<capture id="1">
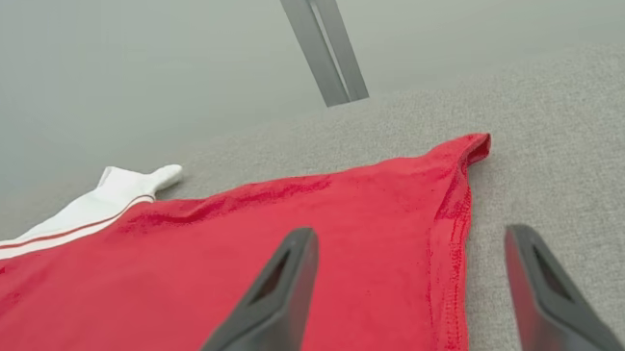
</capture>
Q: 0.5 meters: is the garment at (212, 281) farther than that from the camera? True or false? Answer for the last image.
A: false
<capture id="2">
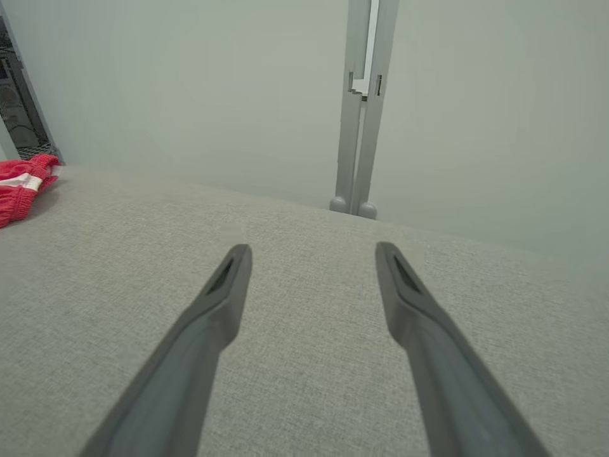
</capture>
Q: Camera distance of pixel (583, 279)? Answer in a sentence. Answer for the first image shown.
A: The depth of pixel (583, 279) is 0.196 meters.
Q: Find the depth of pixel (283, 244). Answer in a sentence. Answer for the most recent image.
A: Looking through the camera, pixel (283, 244) is about 0.345 meters away.
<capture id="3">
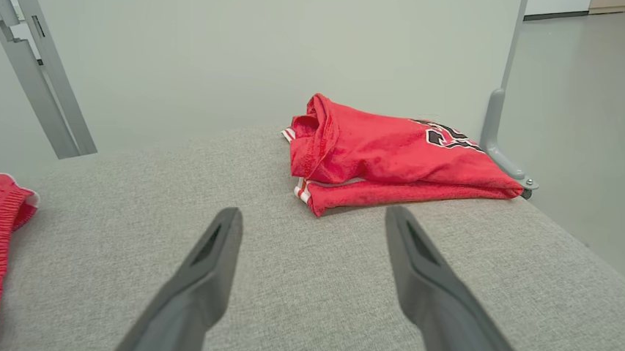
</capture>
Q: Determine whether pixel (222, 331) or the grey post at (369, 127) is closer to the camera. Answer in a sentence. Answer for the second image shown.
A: Between pixel (222, 331) and the grey post at (369, 127), the lens is nearest to pixel (222, 331).
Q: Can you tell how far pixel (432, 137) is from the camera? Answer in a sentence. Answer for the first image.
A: The scene depth at pixel (432, 137) is 0.343 meters.
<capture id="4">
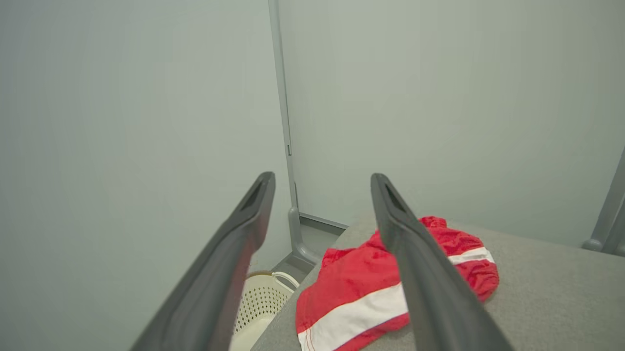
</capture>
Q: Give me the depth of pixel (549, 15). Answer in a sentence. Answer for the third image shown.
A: The z-distance from the camera to pixel (549, 15) is 3.260 meters.
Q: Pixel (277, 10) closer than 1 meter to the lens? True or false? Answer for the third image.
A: true
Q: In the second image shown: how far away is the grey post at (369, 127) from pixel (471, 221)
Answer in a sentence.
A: Pixel (471, 221) and the grey post at (369, 127) sit about 0.283 meters from each other.
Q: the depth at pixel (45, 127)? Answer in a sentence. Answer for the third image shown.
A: Pixel (45, 127) is at a depth of 0.666 meters.
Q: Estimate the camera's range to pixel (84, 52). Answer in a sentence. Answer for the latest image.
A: The camera sees pixel (84, 52) at a depth of 0.341 meters.
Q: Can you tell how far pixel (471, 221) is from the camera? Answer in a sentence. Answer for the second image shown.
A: The distance from the camera to pixel (471, 221) is 0.641 meters.
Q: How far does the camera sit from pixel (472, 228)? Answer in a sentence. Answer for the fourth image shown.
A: From the lens, pixel (472, 228) is about 0.450 meters away.
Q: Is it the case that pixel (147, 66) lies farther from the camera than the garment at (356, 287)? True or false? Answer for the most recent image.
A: true
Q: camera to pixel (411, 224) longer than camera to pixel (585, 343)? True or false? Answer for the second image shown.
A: true
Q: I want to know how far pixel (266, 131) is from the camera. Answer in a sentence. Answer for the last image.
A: By my estimate, pixel (266, 131) is 0.666 meters from the camera.
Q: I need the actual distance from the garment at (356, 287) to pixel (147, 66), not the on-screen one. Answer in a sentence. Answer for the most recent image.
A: Taking depth into account, the garment at (356, 287) and pixel (147, 66) are 0.498 meters apart.
